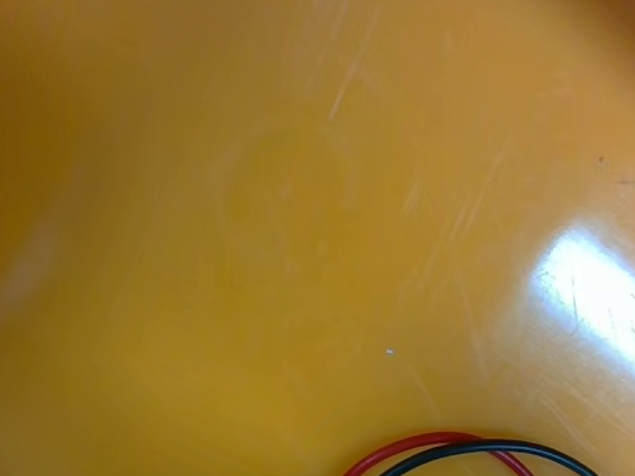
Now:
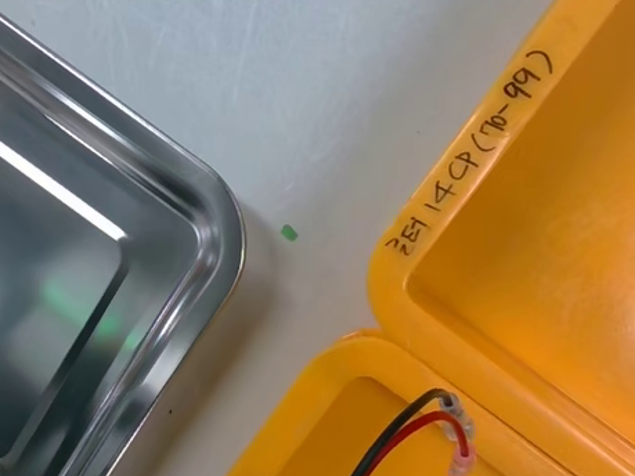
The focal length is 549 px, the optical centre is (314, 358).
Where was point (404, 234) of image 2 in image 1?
out of view
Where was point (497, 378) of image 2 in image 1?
out of view
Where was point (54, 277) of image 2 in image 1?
out of view
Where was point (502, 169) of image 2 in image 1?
out of view
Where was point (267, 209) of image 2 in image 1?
out of view
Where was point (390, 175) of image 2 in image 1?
out of view
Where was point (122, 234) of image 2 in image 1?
out of view
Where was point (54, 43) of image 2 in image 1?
out of view
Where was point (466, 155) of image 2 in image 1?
out of view
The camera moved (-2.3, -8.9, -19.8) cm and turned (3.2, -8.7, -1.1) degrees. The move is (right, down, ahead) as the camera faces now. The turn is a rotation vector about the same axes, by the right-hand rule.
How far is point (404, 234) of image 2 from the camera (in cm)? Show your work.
Match in image 1: out of view, so can't triangulate
Depth: about 19.0 cm
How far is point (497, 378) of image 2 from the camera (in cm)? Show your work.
Match in image 1: out of view, so can't triangulate
Depth: about 19.7 cm
